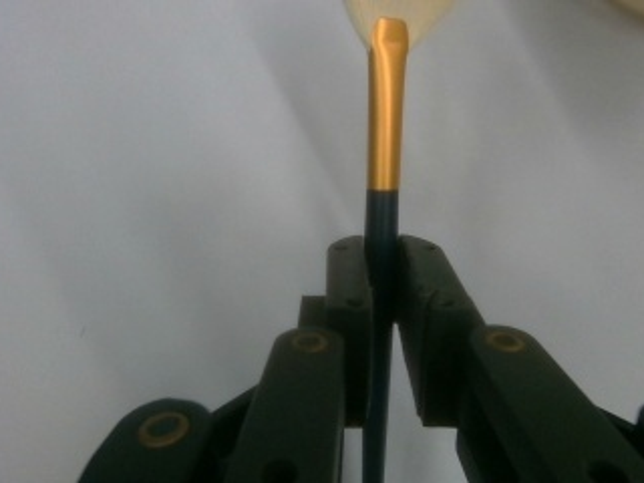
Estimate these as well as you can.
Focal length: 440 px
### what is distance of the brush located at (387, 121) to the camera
~8.1 cm

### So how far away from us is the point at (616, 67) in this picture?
~14.3 cm

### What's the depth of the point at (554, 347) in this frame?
~14.3 cm

